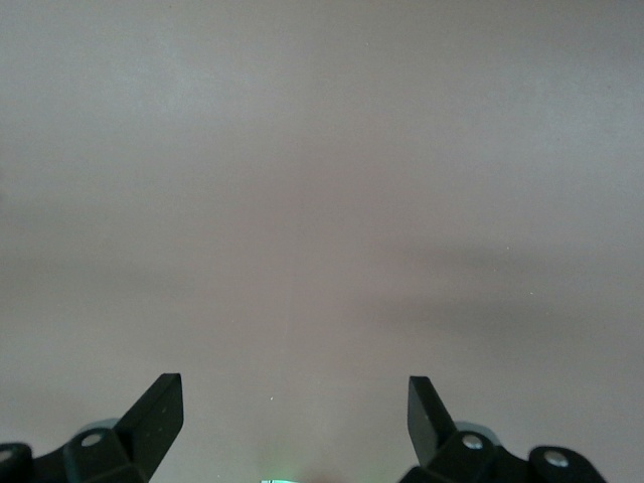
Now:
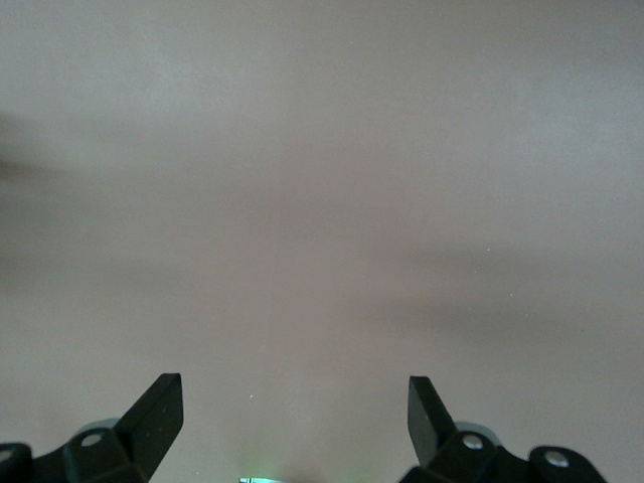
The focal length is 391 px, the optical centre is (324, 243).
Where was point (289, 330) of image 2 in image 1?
[308, 332]
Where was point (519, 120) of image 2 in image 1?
[537, 118]
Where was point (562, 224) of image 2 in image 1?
[582, 222]
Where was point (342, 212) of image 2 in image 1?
[360, 214]
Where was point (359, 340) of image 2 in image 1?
[379, 341]
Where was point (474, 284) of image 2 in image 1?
[493, 283]
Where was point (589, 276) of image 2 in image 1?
[610, 273]
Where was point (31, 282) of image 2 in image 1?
[53, 288]
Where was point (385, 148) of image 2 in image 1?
[403, 149]
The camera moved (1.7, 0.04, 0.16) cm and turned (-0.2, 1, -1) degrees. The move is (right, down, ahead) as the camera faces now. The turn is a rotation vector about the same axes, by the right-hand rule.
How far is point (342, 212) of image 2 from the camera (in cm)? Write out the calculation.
In image 1: (360, 214)
Lens distortion: small
With the camera's turn undone = (360, 214) rotated by (0.2, -1, 1) degrees = (354, 213)
Shift in x = 354 − 342 = 12 px
Pixels from centre = 354 − 324 = 30 px
Depth = (focal length × move right − pixels from centre × move ahead) / shift = (391 × 1.7 − 30 × 0.16) / 12 = (664.7 − 4.8) / 12 = 659.9 / 12 = 55.0 cm
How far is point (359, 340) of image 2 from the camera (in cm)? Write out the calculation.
In image 1: (379, 341)
Lens distortion: small
With the camera's turn undone = (379, 341) rotated by (0.2, -1, 1) degrees = (370, 340)
Shift in x = 370 − 359 = 11 px
Pixels from centre = 370 − 324 = 46 px
Depth = (focal length × move right − pixels from centre × move ahead) / shift = (391 × 1.7 − 46 × 0.16) / 11 = (664.7 − 7.36) / 11 = 657.34 / 11 = 59.8 cm
